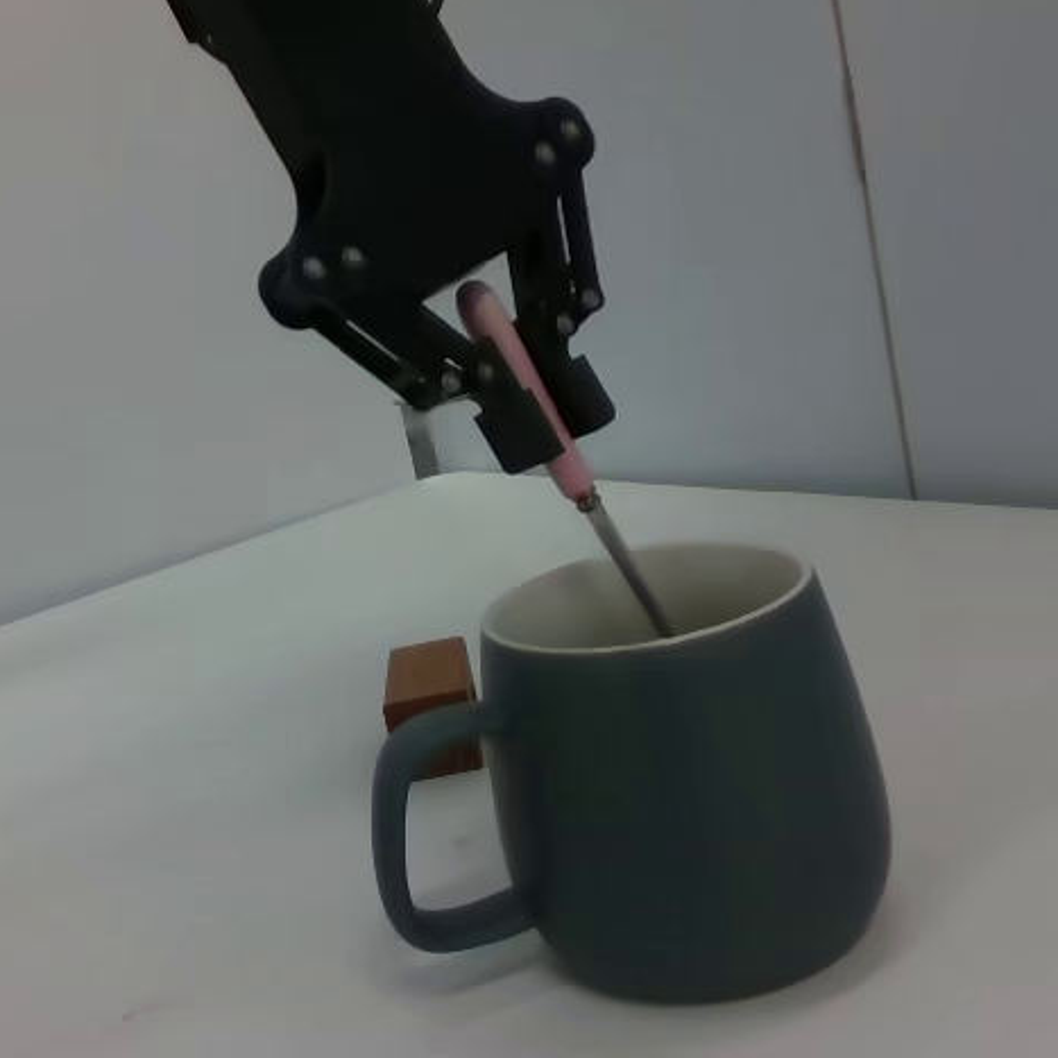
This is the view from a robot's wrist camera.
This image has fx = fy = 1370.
Input: Check whether the grey cup measures more than 3 inches from side to side. Reply YES or NO.
Output: YES
Input: In this picture, how far from the camera is the grey cup (inches)? Answer in a sentence.
Output: The camera sees the grey cup at a depth of 11.8 inches.
